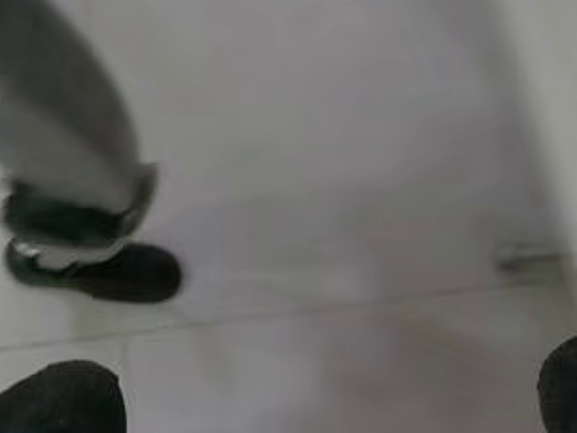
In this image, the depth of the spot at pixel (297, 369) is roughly 0.805 m.
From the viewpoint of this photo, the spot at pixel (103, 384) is 0.092 m away.
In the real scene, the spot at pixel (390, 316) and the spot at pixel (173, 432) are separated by 0.263 m, point to point.
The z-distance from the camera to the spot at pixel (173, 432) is 0.761 m.
